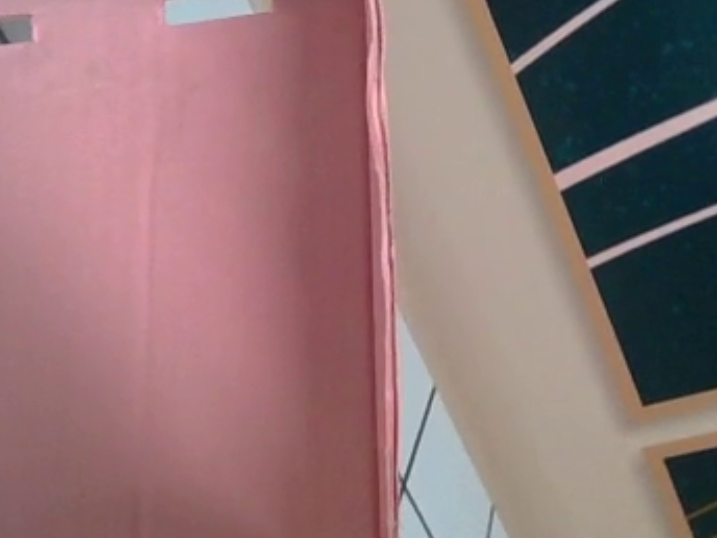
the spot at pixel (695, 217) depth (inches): 18.7
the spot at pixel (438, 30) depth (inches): 18.4
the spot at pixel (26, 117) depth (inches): 6.0
